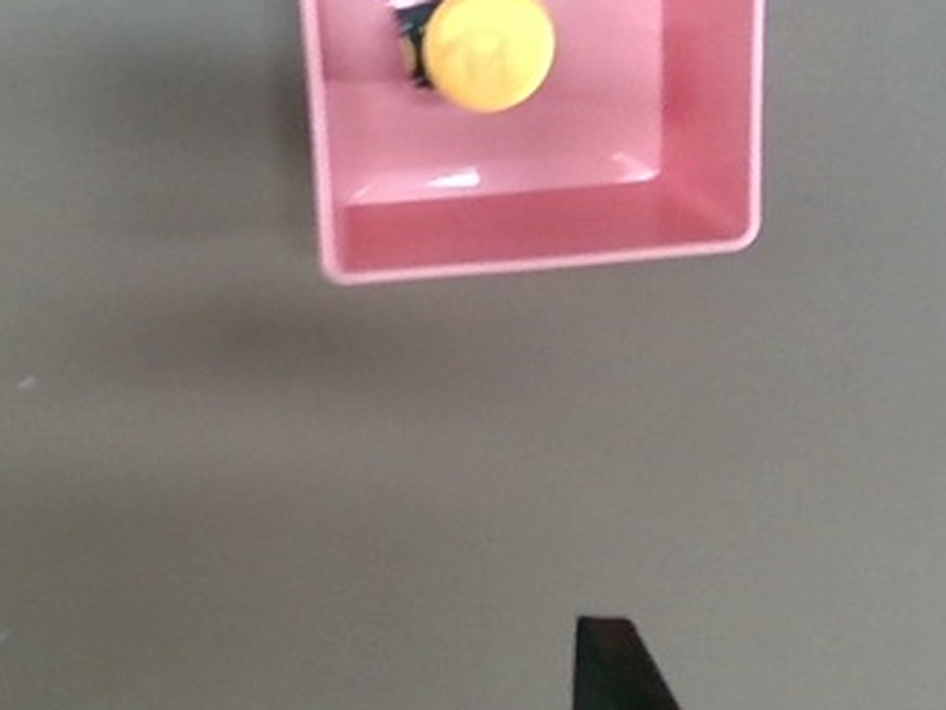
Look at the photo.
jaw tip to the yellow button distance (cm):
22.0
the pink plastic tray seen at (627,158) offset from gripper (L/R) (cm; positive means right):
12.8
the pink plastic tray above/below tool axis (wrist cam) (cm; positive means down):
-5.7
jaw tips to the pink plastic tray forward along the gripper's axis (cm):
27.6
